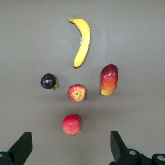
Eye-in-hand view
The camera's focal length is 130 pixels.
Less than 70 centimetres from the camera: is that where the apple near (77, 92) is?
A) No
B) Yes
B)
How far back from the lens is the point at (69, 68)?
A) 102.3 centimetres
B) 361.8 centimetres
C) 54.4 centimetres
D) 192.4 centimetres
C)
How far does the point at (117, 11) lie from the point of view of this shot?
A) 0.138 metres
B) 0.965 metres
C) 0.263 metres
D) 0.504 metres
D)
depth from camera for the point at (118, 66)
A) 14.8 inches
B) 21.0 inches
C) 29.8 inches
B)
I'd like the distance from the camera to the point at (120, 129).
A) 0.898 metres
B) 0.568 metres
B)
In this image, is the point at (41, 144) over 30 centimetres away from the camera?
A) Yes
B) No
A)
